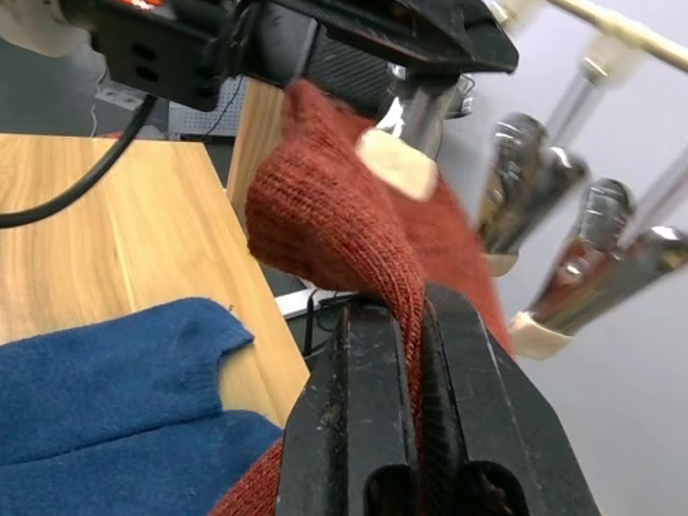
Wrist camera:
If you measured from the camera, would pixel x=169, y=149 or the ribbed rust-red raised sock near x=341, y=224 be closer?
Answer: The ribbed rust-red raised sock near x=341, y=224
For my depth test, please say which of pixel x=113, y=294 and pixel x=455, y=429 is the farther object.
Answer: Pixel x=113, y=294
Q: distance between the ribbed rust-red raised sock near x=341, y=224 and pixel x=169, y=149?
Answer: Roughly 468 mm
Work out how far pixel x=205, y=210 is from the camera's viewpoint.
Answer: Roughly 453 mm
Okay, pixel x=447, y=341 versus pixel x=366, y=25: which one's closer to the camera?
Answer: Pixel x=447, y=341
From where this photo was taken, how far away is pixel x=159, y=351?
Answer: Roughly 325 mm
